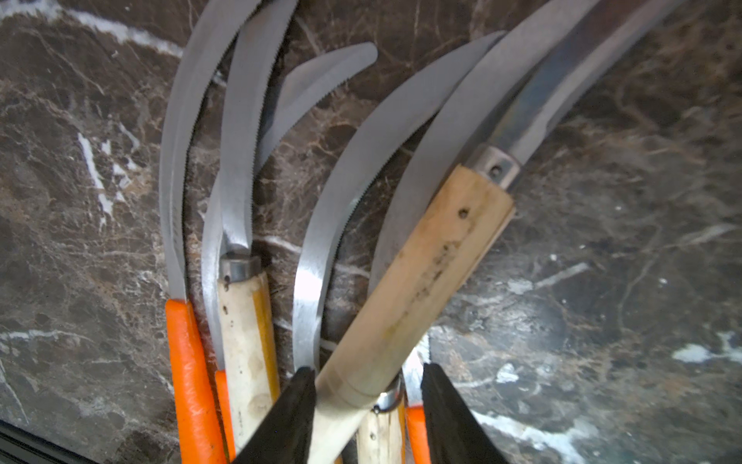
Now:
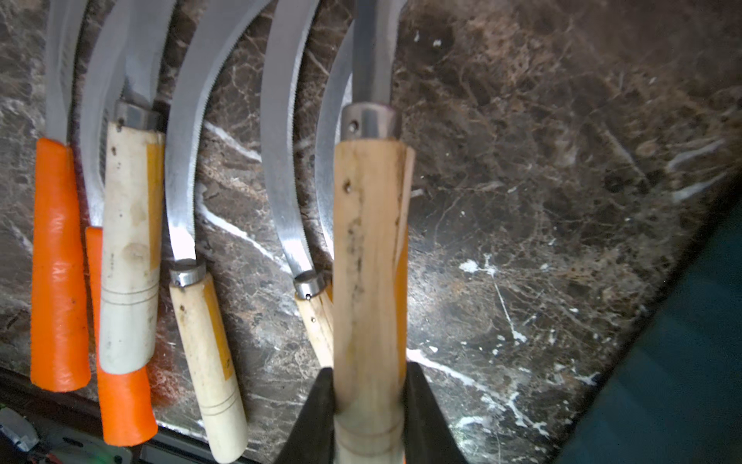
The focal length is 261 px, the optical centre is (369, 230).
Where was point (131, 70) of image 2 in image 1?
[228, 222]
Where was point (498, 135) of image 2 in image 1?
[707, 159]
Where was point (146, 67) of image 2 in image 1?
[239, 217]
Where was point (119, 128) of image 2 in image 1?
[227, 286]
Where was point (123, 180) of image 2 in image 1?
[238, 337]
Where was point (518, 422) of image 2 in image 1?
out of view
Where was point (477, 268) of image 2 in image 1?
[708, 354]
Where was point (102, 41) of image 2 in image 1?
[200, 202]
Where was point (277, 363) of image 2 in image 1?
out of view
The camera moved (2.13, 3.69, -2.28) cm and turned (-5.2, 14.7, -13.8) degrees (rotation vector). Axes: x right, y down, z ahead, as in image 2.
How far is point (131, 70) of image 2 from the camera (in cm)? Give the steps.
Same point in image 1: (228, 222)
Lens distortion: small, but non-square pixels can throw off triangulation
Depth by eye ≈ 11.7 cm
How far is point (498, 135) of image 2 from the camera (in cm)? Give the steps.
Same point in image 1: (707, 159)
Lens distortion: small
With the camera's turn undone = (707, 159) rotated by (5.2, -14.7, 13.8) degrees = (581, 211)
Shift in x = 581 - 498 = 83 px
Pixels from centre = 581 - 369 = 212 px
Depth = (focal length * move right - pixels from centre * move ahead) / shift = (261 * 2.13 - 212 * (-2.28)) / 83 = (555.93 - (-483.36)) / 83 = 1039.29 / 83 = 12.5 cm
